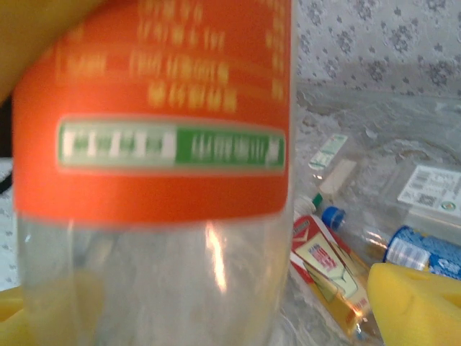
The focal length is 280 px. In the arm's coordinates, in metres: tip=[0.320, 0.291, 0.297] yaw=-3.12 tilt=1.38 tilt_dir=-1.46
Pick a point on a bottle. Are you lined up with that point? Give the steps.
Bottle: at (151, 145)
Where the gripper would land if lowered straight down: below the picture
Gap right in the picture ≈ 0.020 m
Gap up in the picture ≈ -0.021 m (measured parallel to the ground, though from here the point appears above the landing spot)
Picture right, in the arm's axes = (cos(yaw), sin(yaw)) = (cos(-3.12), sin(-3.12)) = (-1.000, -0.022)
Picture up, in the arm's axes = (-sin(yaw), cos(yaw)) = (0.022, -1.000)
Move = gap right · picture right + gap up · picture up = 0.020 · (-1.000, -0.022) + (-0.021) · (0.022, -1.000) = (-0.020, 0.021) m
Goal = tip + move = (0.320, 0.291) + (-0.020, 0.021) = (0.300, 0.312) m
Distance to move = √((-0.020)² + 0.021²) = 0.029 m
Lined up (within 0.02 m)? 0.029 ≥ 0.02, so no
